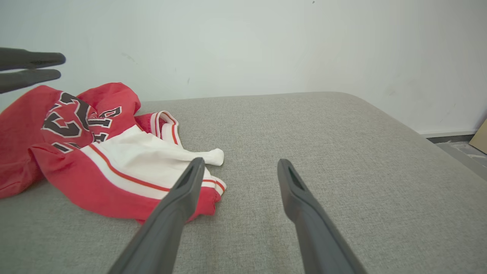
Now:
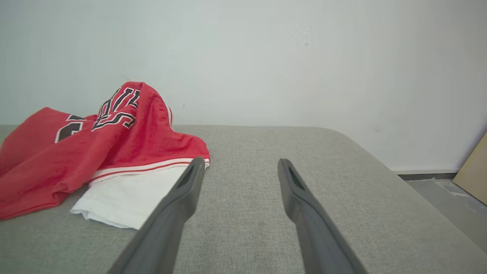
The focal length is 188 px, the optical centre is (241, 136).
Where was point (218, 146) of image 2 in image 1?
[228, 115]
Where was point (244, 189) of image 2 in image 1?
[259, 152]
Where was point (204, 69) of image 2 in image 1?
[206, 41]
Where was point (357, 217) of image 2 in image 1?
[379, 172]
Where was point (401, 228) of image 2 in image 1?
[426, 180]
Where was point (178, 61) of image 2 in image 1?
[178, 34]
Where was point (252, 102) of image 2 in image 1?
[258, 73]
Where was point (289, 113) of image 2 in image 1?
[298, 82]
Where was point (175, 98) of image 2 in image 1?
[179, 75]
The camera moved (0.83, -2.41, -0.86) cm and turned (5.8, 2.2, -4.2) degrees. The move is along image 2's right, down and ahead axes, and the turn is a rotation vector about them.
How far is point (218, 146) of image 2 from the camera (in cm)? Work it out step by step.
In image 1: (228, 115)
Lens distortion: small
With the camera's turn undone = (228, 115) rotated by (-5.8, -2.2, 4.2) degrees = (222, 133)
Parallax in y = 133 - 146 = -13 px
Pixels from centre = 133 - 136 = -3 px
Depth = (focal length · move down - pixels from centre · move ahead) / parallax = (188 · (-2.41) - (-3) · (-0.86)) / (-13) = (-453.08 - 2.58) / (-13) = -455.66 / (-13) = 35.1 cm
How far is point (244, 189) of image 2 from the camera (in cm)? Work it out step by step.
In image 1: (259, 152)
Lens distortion: small
With the camera's turn undone = (259, 152) rotated by (-5.8, -2.2, 4.2) degrees = (250, 172)
Parallax in y = 172 - 189 = -17 px
Pixels from centre = 172 - 136 = 36 px
Depth = (focal length · move down - pixels from centre · move ahead) / parallax = (188 · (-2.41) - 36 · (-0.86)) / (-17) = (-453.08 - (-30.96)) / (-17) = -422.12 / (-17) = 24.8 cm
